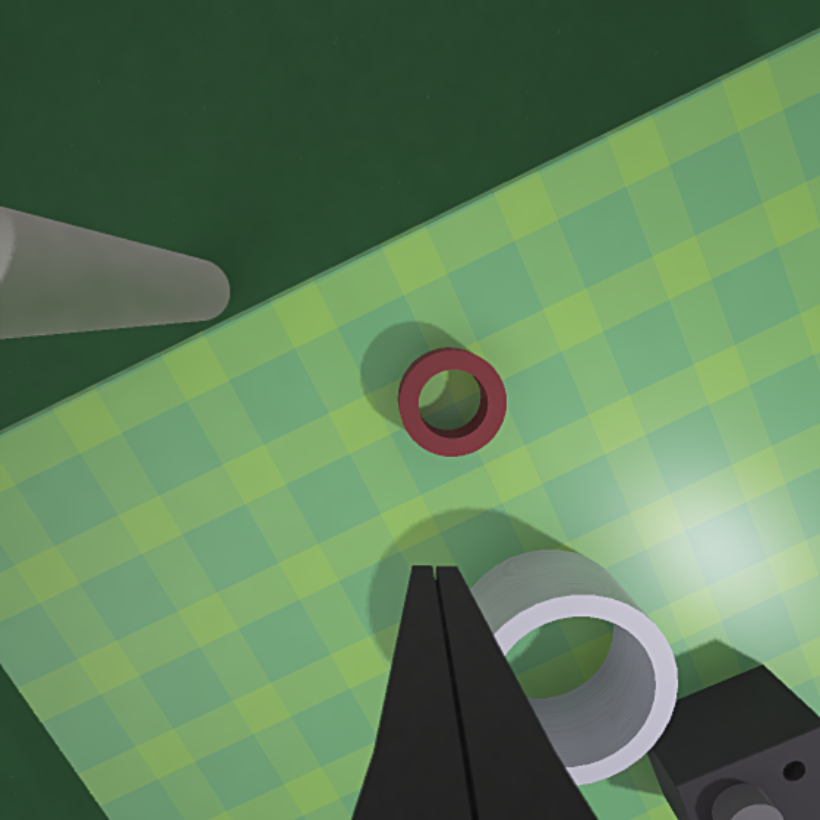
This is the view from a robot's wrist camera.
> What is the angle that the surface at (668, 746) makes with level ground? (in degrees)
90
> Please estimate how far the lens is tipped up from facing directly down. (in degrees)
11
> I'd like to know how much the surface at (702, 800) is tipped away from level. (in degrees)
0
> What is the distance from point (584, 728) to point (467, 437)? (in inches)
6.3
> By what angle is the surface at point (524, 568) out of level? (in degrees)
90
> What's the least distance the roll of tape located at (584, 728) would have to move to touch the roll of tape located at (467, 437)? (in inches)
2.6
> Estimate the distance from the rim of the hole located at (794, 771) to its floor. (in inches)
0.3
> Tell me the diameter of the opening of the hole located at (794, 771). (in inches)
0.4
